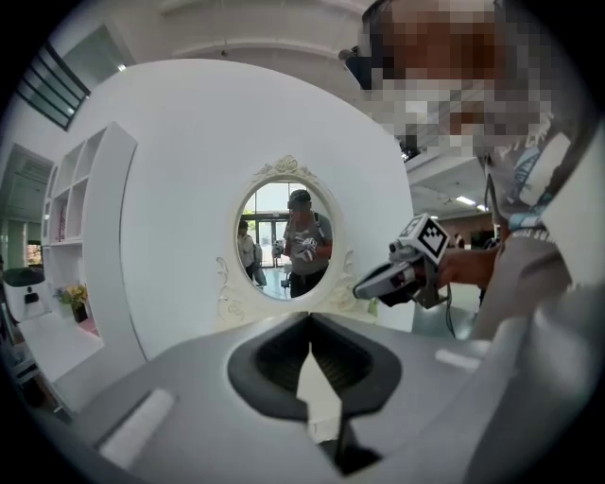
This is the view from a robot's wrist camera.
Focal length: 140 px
The point at <203, 154> and the point at <338, 230>: distance? Give it in cm. Answer in a sentence.
The point at <203, 154> and the point at <338, 230> sit about 76.9 cm from each other.
camera to the point at <407, 156> longer than camera to the point at <232, 294>?
Yep.
From where this photo was taken, how far away is the point at <362, 307>? Give it in cm. Answer in a sentence.
Relative to the camera, the point at <362, 307> sits at a depth of 68.9 cm.
Hey, which is nearer the camera, the point at <413, 141> or the point at <338, 230>? Answer in a sentence.
In the depth comparison of the point at <413, 141> and the point at <338, 230>, the closer one is the point at <338, 230>.
Is the point at <370, 176> more distant from the camera than 30 cm?
Yep.
